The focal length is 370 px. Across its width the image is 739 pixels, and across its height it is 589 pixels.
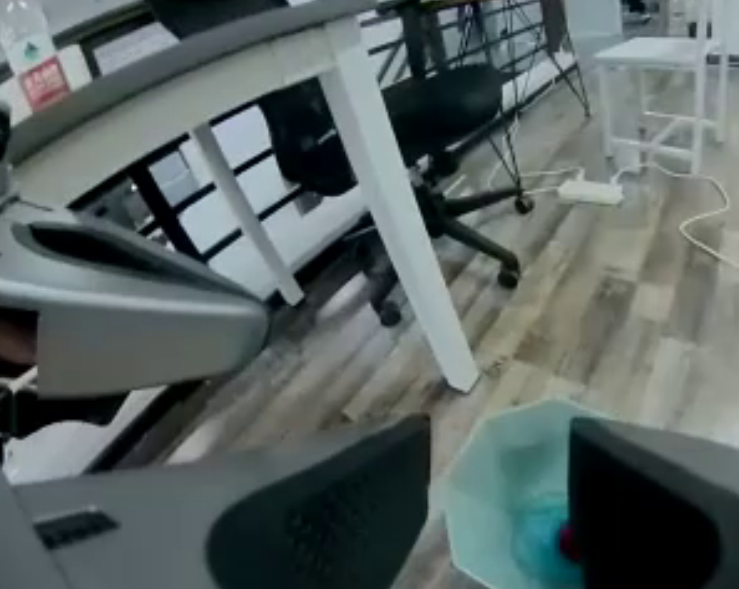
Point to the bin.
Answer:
(513, 530)

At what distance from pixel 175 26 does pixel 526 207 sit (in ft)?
3.646

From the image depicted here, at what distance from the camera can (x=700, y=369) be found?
1.813 ft

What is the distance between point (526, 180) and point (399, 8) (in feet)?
2.546

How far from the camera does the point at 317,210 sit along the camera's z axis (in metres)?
1.540

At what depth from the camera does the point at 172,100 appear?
1.007 feet

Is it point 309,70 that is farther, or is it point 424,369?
point 424,369

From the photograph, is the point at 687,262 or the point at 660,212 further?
the point at 660,212

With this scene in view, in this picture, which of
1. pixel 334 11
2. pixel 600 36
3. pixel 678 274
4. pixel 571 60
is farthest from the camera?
pixel 600 36

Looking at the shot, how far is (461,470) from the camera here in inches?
16.48

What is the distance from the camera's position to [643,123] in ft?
4.276

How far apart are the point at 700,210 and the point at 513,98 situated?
4.691 ft

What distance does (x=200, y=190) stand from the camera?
1167 millimetres

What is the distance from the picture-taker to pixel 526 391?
72.4 cm

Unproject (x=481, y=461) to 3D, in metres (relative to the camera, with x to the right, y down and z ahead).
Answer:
(0.126, 0.208, 0.440)

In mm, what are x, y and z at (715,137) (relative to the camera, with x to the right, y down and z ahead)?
(1371, -619, 1012)

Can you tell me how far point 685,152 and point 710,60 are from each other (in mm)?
1770

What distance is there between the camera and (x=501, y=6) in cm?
181.8
